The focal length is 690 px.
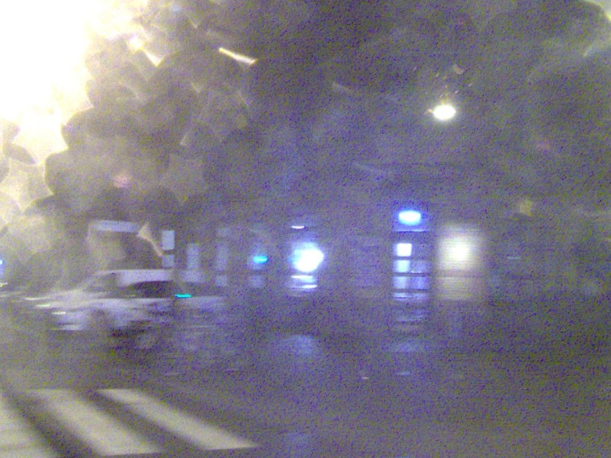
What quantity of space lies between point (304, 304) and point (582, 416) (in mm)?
12898

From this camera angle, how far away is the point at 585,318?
18.2 metres

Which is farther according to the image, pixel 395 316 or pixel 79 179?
pixel 79 179

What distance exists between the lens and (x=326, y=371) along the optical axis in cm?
1190

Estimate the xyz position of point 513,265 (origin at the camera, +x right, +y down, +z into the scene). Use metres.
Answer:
(6.34, 1.13, 22.59)

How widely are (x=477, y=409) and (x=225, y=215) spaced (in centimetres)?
1813

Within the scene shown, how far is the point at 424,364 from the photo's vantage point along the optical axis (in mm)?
13116

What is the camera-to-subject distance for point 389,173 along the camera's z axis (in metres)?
19.2

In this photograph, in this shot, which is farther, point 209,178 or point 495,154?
point 209,178

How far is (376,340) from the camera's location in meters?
17.5

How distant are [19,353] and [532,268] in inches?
631

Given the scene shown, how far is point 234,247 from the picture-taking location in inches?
984

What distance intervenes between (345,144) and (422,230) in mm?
3135

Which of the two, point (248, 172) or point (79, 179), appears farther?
point (79, 179)

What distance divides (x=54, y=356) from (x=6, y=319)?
46.2 feet

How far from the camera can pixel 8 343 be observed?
50.8ft

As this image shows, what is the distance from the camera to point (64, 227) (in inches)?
1885

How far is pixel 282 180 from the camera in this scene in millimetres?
22532

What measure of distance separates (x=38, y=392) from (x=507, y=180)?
15.3 m

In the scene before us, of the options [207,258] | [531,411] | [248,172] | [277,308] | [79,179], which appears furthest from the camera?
[79,179]

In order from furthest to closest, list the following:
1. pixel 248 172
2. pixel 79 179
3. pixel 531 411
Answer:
1. pixel 79 179
2. pixel 248 172
3. pixel 531 411

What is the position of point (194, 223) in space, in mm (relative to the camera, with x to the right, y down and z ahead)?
(-4687, -225, 28776)

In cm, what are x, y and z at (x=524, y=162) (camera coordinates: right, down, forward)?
(640, -184, 2200)
